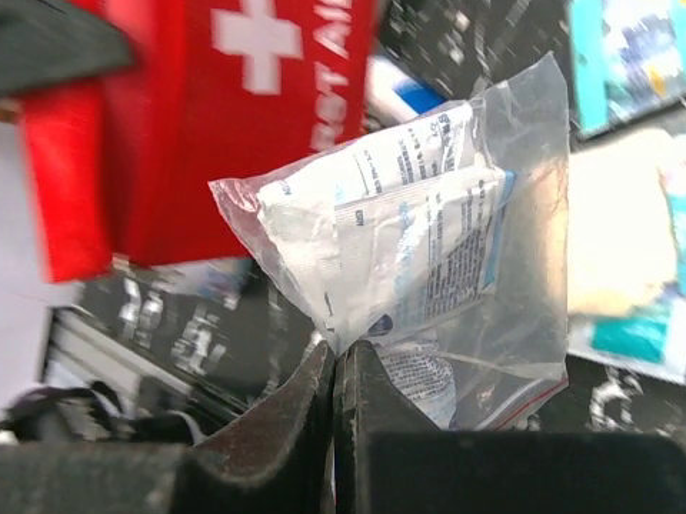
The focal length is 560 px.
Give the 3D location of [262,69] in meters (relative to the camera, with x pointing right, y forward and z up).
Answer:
(-0.028, 0.199, 0.065)

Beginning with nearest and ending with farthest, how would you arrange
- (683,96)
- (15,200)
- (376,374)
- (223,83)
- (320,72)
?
(376,374)
(223,83)
(320,72)
(683,96)
(15,200)

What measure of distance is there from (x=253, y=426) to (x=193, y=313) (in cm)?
44.8

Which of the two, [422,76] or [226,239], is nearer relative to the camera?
[226,239]

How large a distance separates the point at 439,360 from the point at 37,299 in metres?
0.651

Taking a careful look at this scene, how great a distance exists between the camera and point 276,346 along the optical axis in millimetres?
442

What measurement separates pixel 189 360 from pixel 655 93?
0.419 meters

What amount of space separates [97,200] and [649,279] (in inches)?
9.63

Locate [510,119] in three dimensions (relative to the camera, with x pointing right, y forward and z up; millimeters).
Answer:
(38, 126, 31)

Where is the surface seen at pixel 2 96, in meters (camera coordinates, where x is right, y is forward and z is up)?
(-0.114, 0.195, 0.053)

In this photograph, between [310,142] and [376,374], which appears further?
[310,142]

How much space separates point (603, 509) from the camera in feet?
0.098

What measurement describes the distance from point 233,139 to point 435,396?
0.372 feet

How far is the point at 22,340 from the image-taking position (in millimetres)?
674

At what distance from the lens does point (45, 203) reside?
20.0 centimetres

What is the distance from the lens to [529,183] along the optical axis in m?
0.135

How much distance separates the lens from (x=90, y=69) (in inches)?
7.90

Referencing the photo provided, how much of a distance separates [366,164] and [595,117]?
0.216m

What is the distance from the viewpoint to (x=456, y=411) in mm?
163

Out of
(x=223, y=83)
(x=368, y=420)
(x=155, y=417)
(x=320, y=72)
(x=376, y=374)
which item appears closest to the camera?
(x=368, y=420)

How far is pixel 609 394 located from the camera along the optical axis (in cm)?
27.9

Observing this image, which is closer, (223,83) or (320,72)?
(223,83)

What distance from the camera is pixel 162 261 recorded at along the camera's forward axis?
8.66 inches
